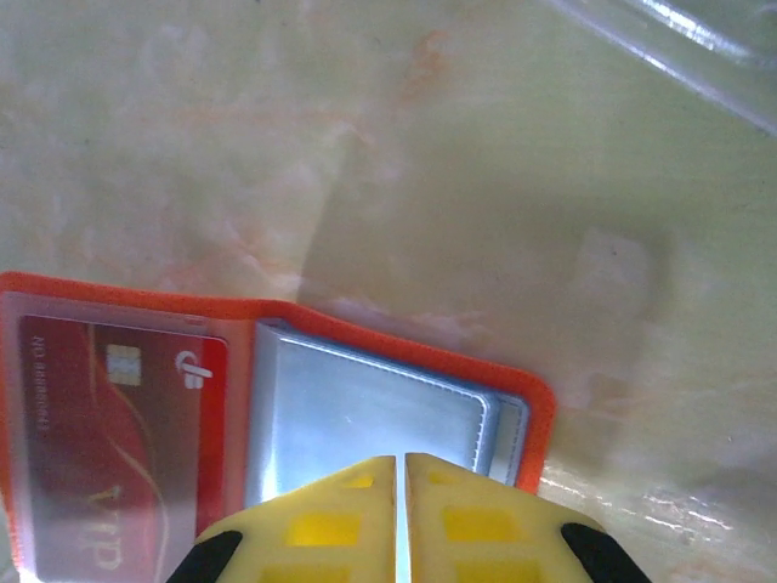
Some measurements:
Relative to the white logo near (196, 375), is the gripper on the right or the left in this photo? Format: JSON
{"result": "right"}
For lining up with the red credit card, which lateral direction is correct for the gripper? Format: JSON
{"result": "left"}
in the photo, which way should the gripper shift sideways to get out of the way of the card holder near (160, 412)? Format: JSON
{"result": "right"}
